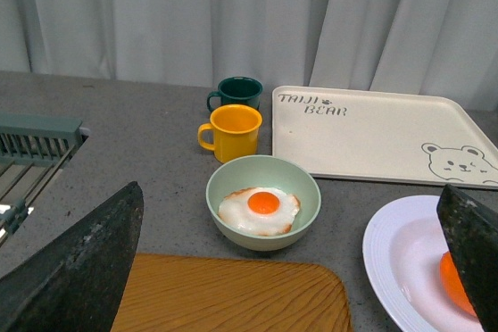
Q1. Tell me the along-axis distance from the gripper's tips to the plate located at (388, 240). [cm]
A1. 20.9 cm

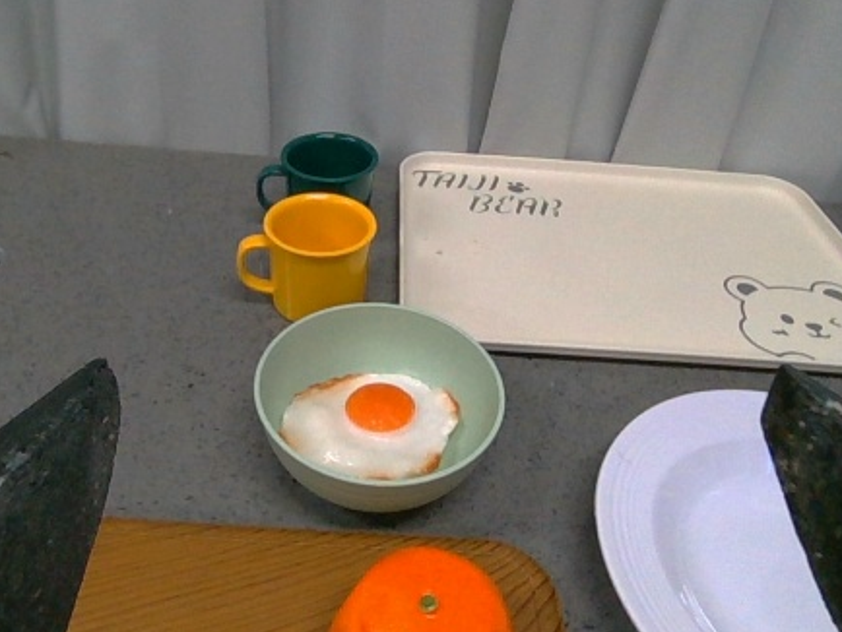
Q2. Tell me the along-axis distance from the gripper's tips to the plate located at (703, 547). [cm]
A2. 19.0 cm

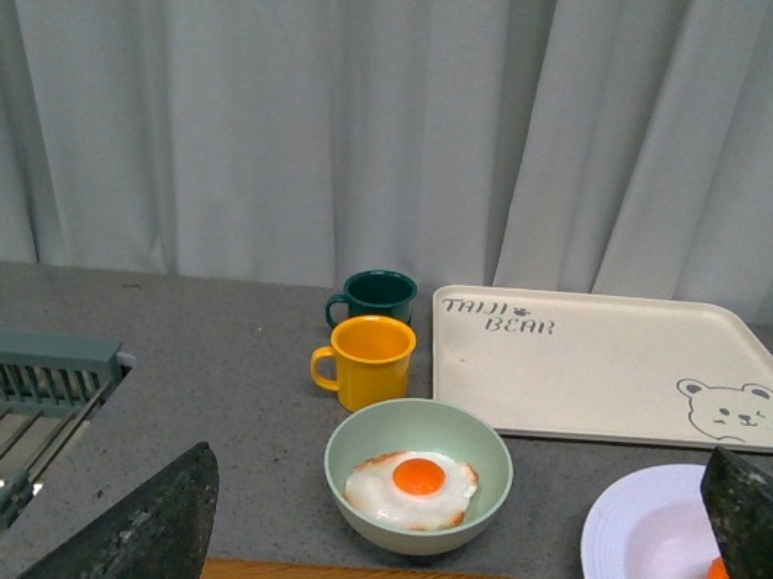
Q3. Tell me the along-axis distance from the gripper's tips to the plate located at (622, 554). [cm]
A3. 19.5 cm

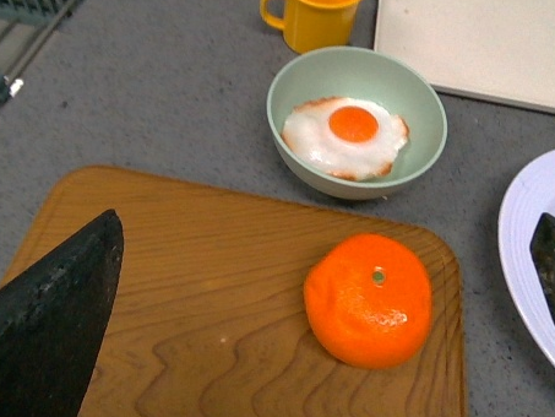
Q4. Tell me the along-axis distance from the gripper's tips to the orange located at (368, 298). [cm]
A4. 10.8 cm

